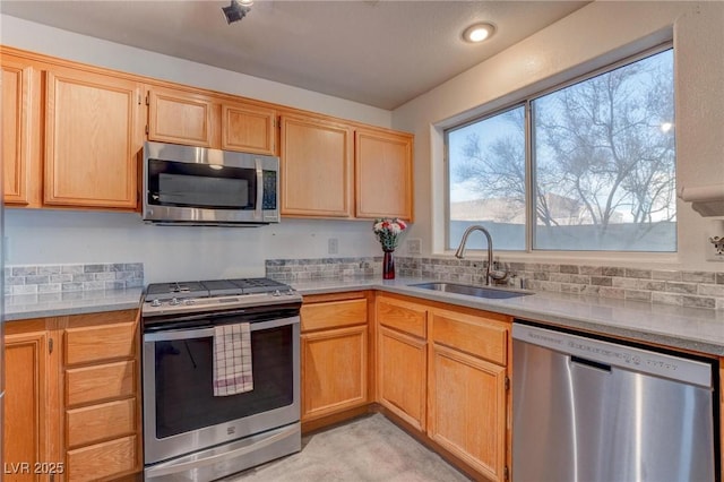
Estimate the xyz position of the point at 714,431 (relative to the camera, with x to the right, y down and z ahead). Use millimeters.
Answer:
(1016, 549, 1024)

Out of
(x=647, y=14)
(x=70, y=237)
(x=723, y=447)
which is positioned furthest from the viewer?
(x=70, y=237)

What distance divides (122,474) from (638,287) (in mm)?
2580

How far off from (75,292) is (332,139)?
185 centimetres

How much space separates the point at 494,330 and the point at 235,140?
6.12 feet

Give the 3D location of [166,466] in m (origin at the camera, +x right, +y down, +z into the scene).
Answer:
(-0.93, 1.08, 1.70)

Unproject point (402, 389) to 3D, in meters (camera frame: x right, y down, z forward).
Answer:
(0.25, 0.92, 2.20)

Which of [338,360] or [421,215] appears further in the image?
[421,215]

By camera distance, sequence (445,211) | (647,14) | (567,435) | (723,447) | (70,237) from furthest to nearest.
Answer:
(445,211), (70,237), (647,14), (567,435), (723,447)

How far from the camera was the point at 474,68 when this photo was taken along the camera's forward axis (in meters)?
2.45

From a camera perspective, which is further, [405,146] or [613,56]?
[405,146]

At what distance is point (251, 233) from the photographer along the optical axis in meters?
2.59

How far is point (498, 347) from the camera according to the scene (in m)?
1.61

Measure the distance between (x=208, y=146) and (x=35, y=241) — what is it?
3.48 feet

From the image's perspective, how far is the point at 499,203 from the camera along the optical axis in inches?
99.0

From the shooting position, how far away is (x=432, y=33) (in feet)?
6.76

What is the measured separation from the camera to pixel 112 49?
216cm

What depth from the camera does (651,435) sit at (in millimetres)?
1138

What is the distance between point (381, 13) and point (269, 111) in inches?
36.8

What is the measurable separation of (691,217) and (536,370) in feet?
3.00

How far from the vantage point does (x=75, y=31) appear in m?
2.04

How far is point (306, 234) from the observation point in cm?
280

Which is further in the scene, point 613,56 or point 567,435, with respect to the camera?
point 613,56
